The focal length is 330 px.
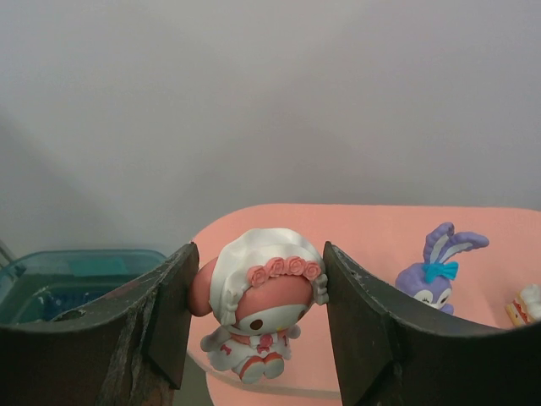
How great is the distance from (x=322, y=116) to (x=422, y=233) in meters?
0.275

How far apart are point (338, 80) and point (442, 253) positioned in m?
0.348

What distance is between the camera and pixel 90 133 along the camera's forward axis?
548mm

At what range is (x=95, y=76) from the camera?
1.592ft

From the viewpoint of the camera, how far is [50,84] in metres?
0.494

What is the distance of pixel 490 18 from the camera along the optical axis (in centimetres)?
41.6

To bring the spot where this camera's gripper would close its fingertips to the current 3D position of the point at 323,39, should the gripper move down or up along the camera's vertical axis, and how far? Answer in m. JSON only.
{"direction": "up", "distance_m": 0.244}

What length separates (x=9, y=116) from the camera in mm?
532

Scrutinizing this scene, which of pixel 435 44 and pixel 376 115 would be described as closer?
pixel 435 44

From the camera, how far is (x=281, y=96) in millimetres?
496

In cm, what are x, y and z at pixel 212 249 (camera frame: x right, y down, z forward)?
(-5.3, 4.0, 30.4)

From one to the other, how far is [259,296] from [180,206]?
55.7 cm

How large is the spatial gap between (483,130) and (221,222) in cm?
45.1

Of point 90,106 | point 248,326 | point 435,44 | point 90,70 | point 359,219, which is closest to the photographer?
point 248,326

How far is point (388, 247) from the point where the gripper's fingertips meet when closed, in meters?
0.182

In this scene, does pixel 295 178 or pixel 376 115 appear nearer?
pixel 376 115

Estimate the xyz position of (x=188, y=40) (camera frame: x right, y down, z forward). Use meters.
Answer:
(-0.112, -0.226, 0.449)

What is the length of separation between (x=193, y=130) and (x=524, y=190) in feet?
1.961

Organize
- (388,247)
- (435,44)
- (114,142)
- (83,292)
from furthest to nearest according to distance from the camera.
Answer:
(83,292) → (114,142) → (435,44) → (388,247)

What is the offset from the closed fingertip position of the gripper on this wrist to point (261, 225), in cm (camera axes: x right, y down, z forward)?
(-0.5, -0.1, 17.7)

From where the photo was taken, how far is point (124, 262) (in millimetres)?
690

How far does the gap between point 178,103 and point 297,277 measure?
45.4cm

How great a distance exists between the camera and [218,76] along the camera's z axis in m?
0.481

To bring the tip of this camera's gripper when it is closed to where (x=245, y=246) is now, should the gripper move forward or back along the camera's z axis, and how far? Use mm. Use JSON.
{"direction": "back", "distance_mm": 26}

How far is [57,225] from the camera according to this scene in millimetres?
696

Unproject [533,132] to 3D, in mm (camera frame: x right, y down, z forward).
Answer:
(416, -116, 517)
